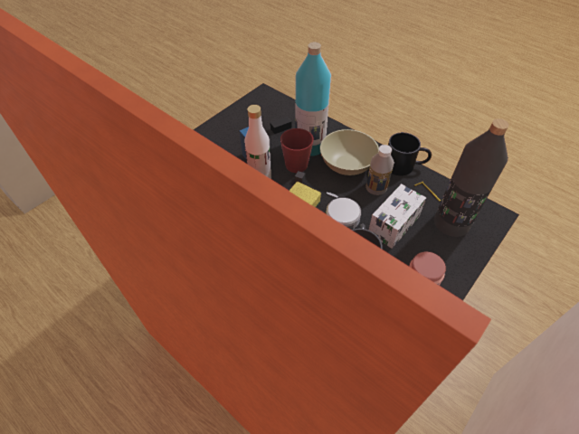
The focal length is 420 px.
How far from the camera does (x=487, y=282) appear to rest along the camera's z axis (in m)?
1.84

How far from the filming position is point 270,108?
4.360 ft

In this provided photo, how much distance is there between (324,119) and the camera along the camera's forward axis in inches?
43.76

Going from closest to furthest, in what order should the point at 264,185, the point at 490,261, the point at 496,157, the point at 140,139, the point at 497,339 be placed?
the point at 264,185, the point at 140,139, the point at 496,157, the point at 497,339, the point at 490,261

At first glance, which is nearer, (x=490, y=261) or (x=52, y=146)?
(x=52, y=146)

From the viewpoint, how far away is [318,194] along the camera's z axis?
1.05 meters

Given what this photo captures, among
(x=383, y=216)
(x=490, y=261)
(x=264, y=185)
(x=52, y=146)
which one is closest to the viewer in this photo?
(x=264, y=185)

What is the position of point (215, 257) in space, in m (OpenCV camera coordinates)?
(-0.084, 0.046, 0.475)

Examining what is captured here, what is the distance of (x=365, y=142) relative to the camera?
1.17m

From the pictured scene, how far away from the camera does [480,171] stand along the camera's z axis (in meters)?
0.84

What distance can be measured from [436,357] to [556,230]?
209.4cm

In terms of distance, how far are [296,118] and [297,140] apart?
59 millimetres

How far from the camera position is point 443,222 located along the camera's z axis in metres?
1.00

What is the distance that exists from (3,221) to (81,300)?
2.226ft

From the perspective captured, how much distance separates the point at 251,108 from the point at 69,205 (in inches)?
19.10

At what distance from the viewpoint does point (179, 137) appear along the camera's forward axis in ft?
1.17

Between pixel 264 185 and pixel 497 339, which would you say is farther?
pixel 497 339

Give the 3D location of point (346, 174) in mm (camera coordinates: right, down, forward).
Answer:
(152, -113, 1105)

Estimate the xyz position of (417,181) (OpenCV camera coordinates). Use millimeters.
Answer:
(346, -97, 1132)

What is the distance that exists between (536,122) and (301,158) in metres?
2.05

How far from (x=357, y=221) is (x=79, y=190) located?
24.08 inches

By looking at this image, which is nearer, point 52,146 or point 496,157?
point 52,146

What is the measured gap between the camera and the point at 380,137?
2427 millimetres
